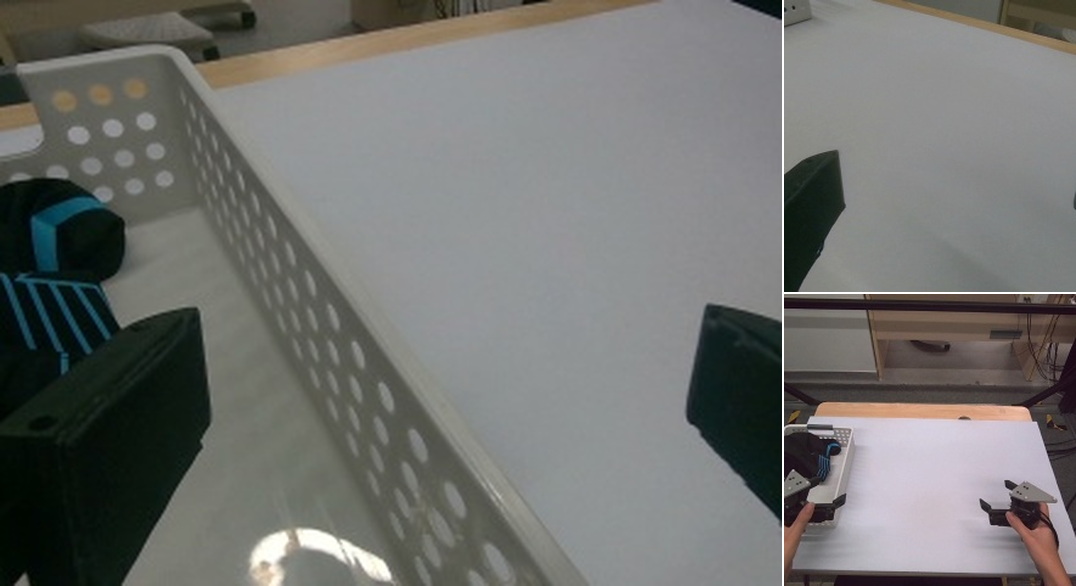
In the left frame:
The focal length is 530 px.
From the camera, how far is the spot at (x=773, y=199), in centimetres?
The camera is 32.5 cm from the spot at (x=773, y=199).
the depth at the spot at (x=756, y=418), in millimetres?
Looks like 77 mm.
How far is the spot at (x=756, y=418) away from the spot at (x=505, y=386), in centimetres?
~14.9 cm
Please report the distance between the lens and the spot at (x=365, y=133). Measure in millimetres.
362 mm from the camera.
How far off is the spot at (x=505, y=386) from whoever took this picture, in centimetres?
Close to 22.4 cm.
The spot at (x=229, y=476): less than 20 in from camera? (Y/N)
Y
